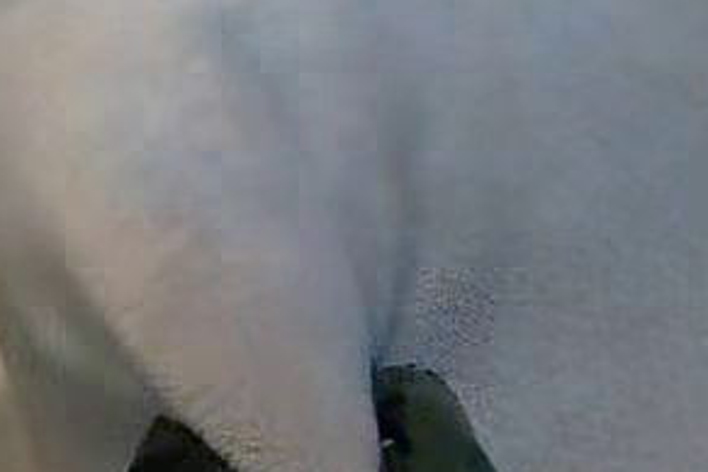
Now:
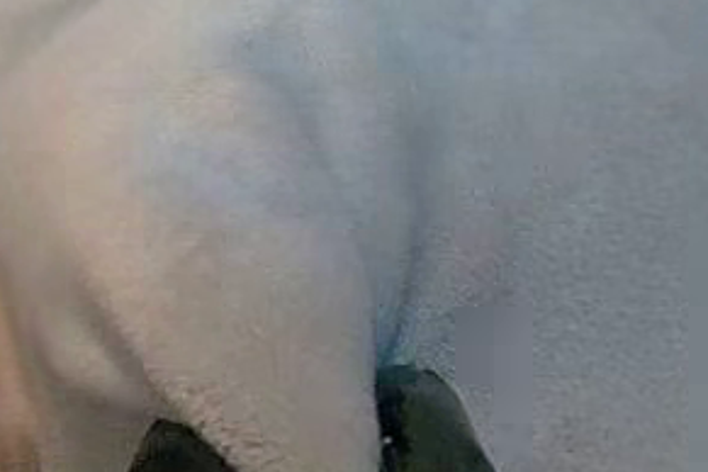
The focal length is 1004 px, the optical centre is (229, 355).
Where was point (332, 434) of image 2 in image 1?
moved
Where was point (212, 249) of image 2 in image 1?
moved
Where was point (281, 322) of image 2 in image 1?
moved
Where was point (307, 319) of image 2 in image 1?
moved
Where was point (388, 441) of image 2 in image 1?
on the gripper
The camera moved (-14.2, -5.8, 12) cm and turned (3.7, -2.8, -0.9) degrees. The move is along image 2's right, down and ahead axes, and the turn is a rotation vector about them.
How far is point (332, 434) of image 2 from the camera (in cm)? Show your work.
In image 1: it moved, so can't triangulate
Depth: about 7.3 cm
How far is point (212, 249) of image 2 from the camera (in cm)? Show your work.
In image 1: it moved, so can't triangulate
Depth: about 8.0 cm
